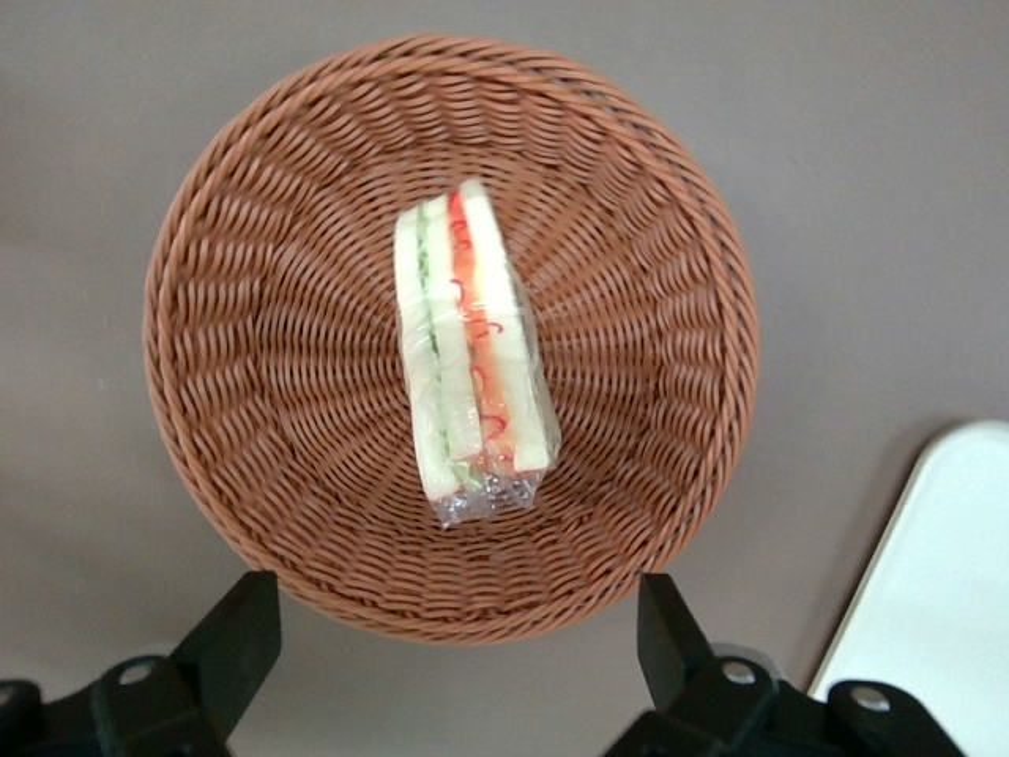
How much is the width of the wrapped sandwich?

5.4 centimetres

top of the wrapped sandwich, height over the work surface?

13.2 centimetres

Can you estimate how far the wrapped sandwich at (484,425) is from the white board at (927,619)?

32.7 centimetres

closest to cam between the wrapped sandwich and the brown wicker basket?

the wrapped sandwich

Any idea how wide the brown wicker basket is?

28.8 centimetres

